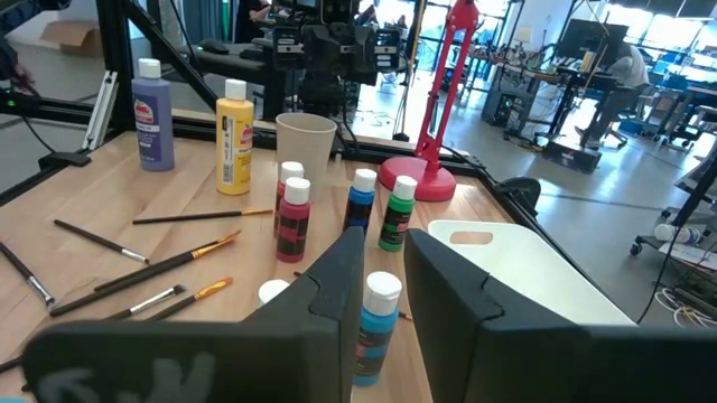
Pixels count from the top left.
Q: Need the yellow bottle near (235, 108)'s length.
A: 163 millimetres
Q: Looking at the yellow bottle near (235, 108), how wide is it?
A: 45 millimetres
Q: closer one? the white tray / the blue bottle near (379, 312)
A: the blue bottle
